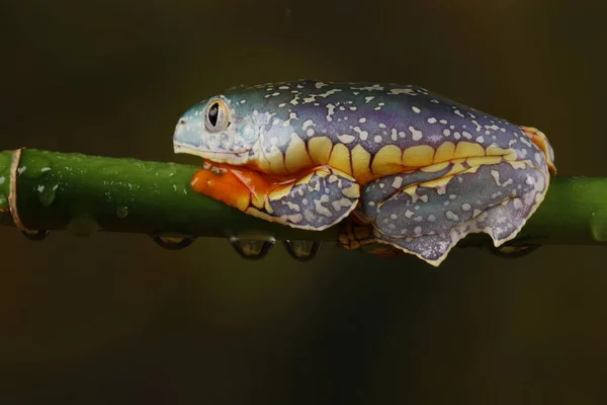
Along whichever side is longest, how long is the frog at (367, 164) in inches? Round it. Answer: about 2 in
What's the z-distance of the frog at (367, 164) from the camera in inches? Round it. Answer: about 7 in
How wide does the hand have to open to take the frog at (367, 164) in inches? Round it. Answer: about 1 in
